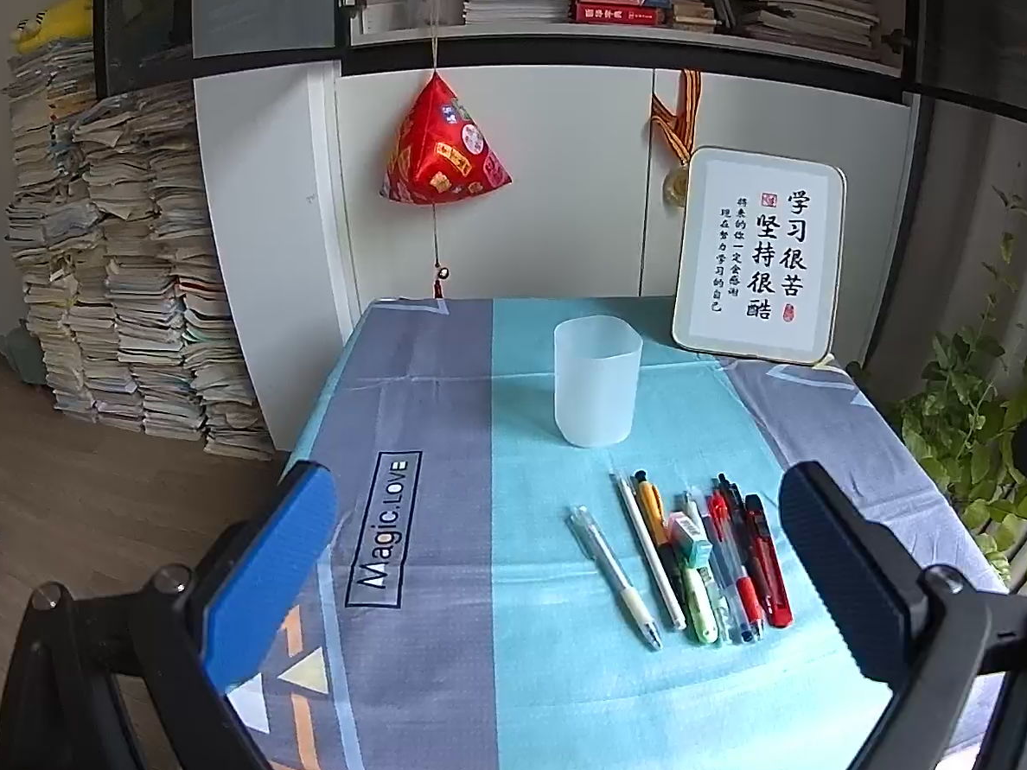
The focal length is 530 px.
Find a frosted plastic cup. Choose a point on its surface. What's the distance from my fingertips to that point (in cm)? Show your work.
Where the fingertips would meet: at (565, 453), depth ~ 13.1 cm
Frosted plastic cup: at (593, 376), depth ~ 42.7 cm
Forward = object depth - fingertip depth = 42.7 - 13.1 = 29.6 cm
Right of the fingertips ~ 2.2 cm
Down from the fingertips ~ 1.5 cm
Total distance = sqrt(forward**2 + right**2 + down**2) = sqrt(29.6**2 + 2.2**2 + 1.5**2) = 29.7 cm
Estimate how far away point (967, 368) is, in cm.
61.3
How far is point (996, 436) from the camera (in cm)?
57.4
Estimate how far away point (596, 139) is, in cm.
82.8
